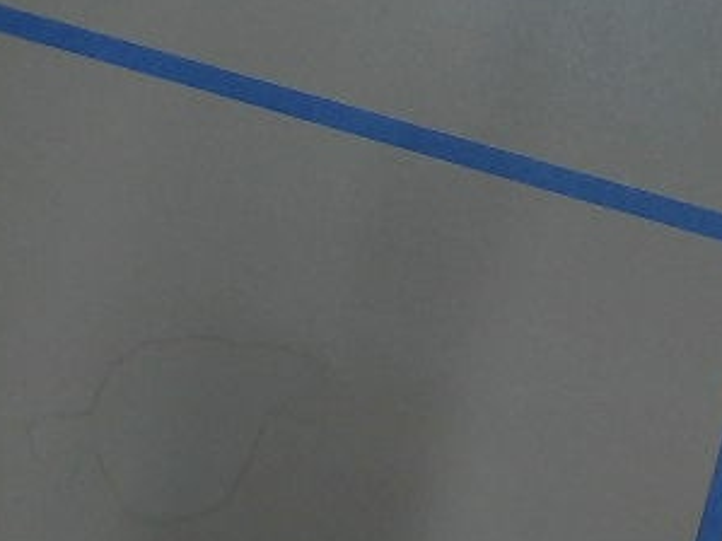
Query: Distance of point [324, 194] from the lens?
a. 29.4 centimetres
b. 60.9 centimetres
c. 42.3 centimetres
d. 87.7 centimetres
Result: c.
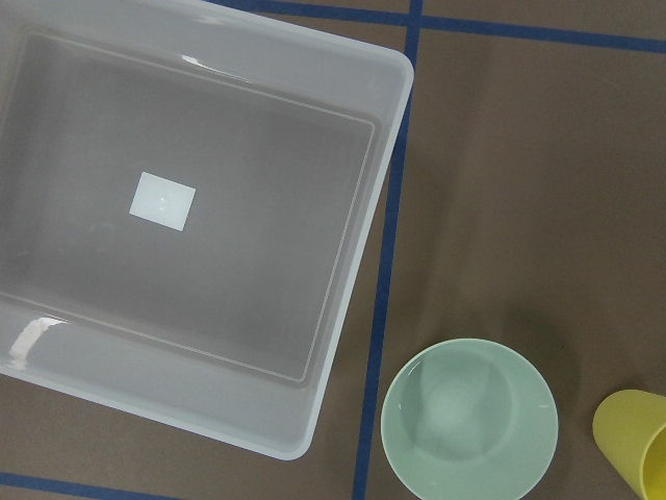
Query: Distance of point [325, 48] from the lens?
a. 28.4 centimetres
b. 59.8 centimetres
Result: a.
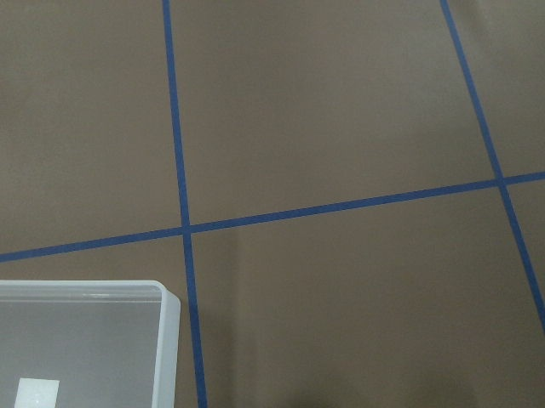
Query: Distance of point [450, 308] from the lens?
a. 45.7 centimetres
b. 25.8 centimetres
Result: a.
